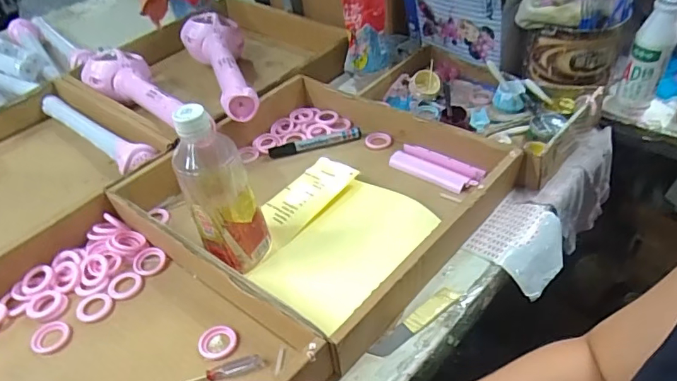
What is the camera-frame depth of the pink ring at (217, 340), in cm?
49.0
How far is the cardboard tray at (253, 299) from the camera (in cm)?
60.8
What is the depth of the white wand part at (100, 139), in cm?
73.1
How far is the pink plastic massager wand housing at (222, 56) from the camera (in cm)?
79.5
